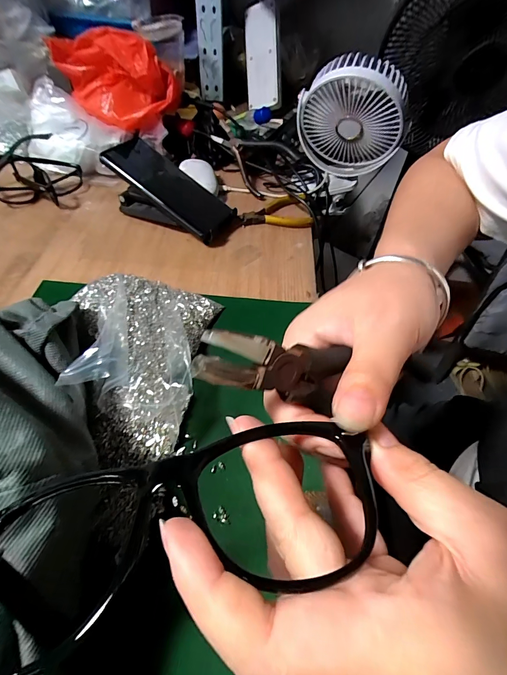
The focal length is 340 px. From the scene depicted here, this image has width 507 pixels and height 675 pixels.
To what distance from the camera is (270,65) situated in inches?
27.82

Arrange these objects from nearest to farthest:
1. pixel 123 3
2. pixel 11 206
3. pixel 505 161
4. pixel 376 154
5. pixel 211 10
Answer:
pixel 505 161 → pixel 11 206 → pixel 376 154 → pixel 211 10 → pixel 123 3

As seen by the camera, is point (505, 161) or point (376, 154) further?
point (376, 154)

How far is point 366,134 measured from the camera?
1.574 feet

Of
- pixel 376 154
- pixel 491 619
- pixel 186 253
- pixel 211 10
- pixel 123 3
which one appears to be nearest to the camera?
pixel 491 619

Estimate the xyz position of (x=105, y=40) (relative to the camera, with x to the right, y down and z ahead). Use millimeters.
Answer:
(-198, -397, 448)

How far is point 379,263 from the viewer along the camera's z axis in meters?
0.17

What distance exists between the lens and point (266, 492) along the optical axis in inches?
4.53

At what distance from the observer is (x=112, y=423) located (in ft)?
0.86

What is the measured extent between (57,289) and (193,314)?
16.0 centimetres

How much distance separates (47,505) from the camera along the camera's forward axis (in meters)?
0.16

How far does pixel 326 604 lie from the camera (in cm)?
8.4

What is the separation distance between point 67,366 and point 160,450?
9.2 centimetres

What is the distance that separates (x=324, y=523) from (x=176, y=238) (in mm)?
400

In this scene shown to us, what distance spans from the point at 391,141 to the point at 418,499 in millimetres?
527

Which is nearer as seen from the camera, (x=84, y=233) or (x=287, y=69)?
(x=84, y=233)

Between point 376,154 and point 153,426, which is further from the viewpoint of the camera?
point 376,154

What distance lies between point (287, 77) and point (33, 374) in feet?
2.83

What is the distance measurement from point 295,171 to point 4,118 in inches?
18.58

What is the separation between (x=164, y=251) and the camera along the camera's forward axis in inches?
16.36

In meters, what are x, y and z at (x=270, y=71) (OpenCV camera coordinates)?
(0.037, -0.572, 0.720)

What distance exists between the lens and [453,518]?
0.10m

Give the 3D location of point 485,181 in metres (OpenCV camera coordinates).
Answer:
(0.159, -0.107, 0.231)
